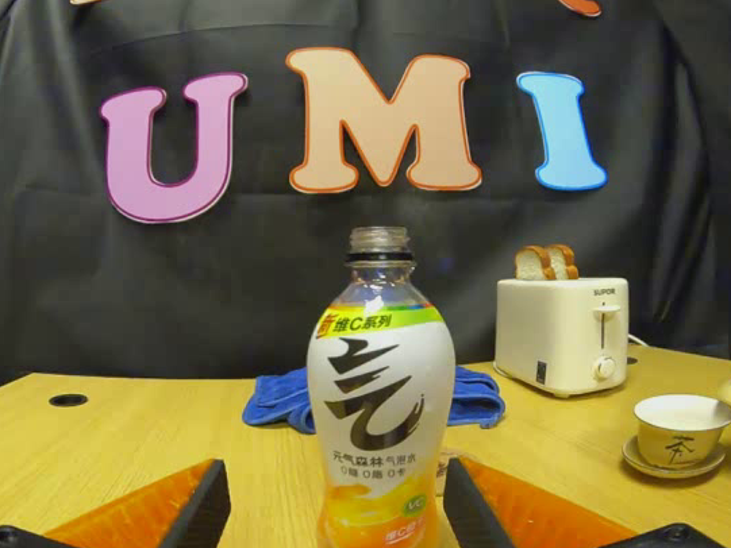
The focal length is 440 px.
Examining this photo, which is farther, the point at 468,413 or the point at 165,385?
the point at 165,385

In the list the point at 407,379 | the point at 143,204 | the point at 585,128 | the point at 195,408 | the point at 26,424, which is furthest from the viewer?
the point at 585,128

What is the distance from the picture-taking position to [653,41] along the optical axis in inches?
33.24

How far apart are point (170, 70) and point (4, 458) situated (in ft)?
2.62

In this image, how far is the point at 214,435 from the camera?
415mm

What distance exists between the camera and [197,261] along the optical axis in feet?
2.39

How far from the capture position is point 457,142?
2.593 ft

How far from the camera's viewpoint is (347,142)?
0.76 meters

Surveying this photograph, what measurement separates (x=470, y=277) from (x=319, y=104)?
464mm

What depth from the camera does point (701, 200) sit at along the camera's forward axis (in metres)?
0.85

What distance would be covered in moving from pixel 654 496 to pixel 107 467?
1.507 feet

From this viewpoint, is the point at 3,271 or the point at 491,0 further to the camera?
the point at 491,0

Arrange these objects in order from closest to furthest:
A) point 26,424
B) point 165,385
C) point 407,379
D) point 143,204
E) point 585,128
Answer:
point 407,379
point 26,424
point 165,385
point 143,204
point 585,128

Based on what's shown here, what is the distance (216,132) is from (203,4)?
14.49 inches

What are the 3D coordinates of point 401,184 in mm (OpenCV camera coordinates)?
(68, -187, 778)

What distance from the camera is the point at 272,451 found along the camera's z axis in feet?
1.25

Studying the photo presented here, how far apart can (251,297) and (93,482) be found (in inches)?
19.56

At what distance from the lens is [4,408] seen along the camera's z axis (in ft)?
1.31

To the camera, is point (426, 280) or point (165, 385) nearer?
point (165, 385)

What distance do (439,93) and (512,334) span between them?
0.53 meters

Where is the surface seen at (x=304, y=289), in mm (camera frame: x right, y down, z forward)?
(-107, 31, 757)

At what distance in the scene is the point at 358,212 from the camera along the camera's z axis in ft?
2.51

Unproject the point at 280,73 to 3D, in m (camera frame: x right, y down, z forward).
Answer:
(-0.156, -0.430, 0.724)
